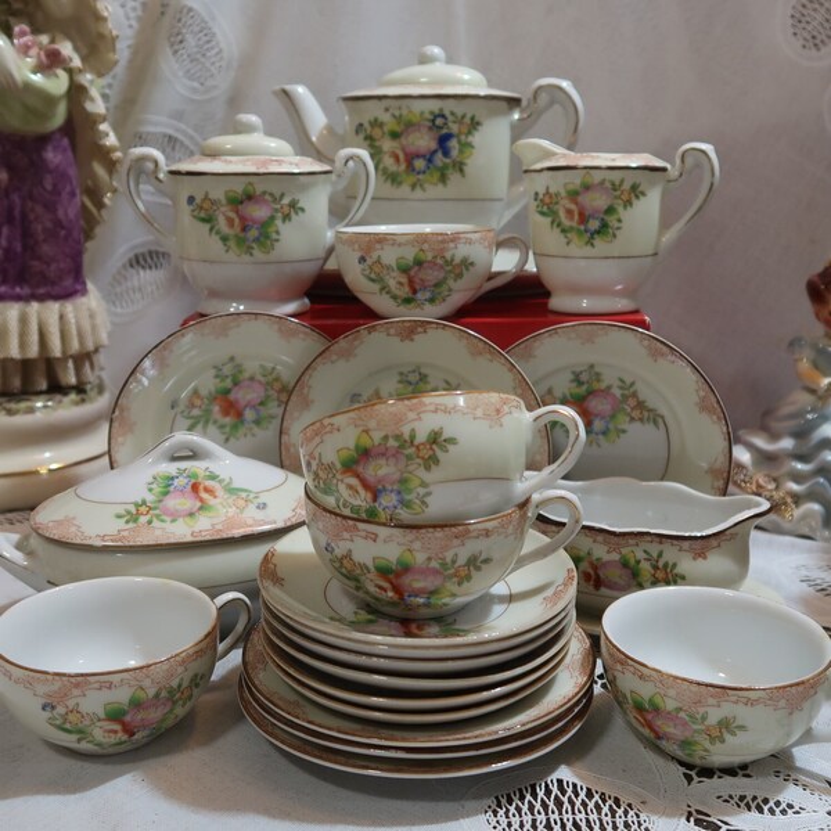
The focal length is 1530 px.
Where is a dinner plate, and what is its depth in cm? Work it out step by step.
Location: (420, 733)
Edges: (267, 702), (589, 686)
Apparent span = √((589 − 267)² + (702 − 686)²) = 322 px
Actual span ≈ 10.2 cm
Distance from the camera = focal length × actual span ÷ apparent span = 1530 × 10.2 ÷ 322 = 48.5 cm
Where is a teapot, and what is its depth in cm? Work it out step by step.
Location: (436, 140)
Edges: (298, 132), (575, 143)
Apparent span = √((575 − 298)² + (143 − 132)²) = 277 px
Actual span ≈ 12.0 cm
Distance from the camera = focal length × actual span ÷ apparent span = 1530 × 12.0 ÷ 277 = 66.3 cm
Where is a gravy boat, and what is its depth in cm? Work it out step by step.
Location: (654, 538)
Edges: (538, 529), (748, 535)
Apparent span = √((748 − 538)² + (535 − 529)²) = 210 px
Actual span ≈ 7.7 cm
Distance from the camera = focal length × actual span ÷ apparent span = 1530 × 7.7 ÷ 210 = 56.1 cm
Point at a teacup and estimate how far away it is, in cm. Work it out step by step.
Location: (431, 454)
Edges: (304, 466), (583, 443)
Apparent span = √((583 − 304)² + (466 − 443)²) = 280 px
Actual span ≈ 8.8 cm
Distance from the camera = focal length × actual span ÷ apparent span = 1530 × 8.8 ÷ 280 = 48.1 cm
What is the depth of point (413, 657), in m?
0.471
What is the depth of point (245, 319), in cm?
64.0
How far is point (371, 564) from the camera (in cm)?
48.3
